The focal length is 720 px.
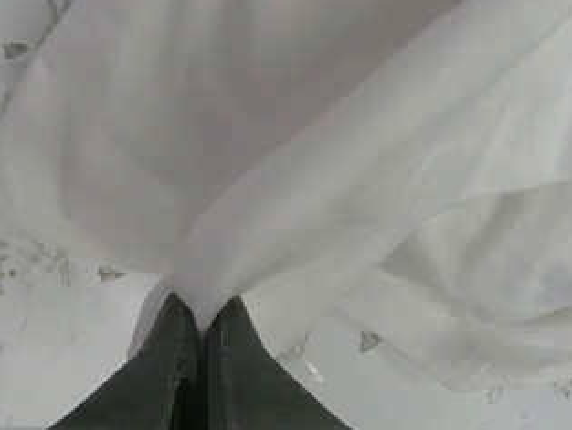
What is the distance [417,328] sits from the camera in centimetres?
27.1

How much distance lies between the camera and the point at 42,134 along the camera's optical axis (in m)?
0.25

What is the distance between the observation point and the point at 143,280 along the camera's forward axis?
0.27m

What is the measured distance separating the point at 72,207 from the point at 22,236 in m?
0.03

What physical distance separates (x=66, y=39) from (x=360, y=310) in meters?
0.14

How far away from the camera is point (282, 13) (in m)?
0.22

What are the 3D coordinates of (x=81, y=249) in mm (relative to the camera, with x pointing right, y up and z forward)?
(-77, -13, 263)

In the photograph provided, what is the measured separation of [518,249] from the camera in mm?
234

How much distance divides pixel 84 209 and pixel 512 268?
146mm

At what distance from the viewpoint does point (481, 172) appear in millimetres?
185

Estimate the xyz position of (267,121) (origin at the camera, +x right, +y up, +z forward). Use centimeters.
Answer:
(-0.6, 2.9, 22.8)

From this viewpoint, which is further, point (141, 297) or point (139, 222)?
point (141, 297)

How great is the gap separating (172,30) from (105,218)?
0.233 feet

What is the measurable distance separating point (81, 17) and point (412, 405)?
0.635 feet

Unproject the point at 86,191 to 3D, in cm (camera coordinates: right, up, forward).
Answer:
(-7.1, 0.8, 24.9)

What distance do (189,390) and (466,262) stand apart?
0.519 ft

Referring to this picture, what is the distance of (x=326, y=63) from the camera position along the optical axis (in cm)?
21.6

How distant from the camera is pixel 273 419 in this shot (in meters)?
0.08

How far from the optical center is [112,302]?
0.901 feet

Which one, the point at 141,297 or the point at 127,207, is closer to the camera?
the point at 127,207
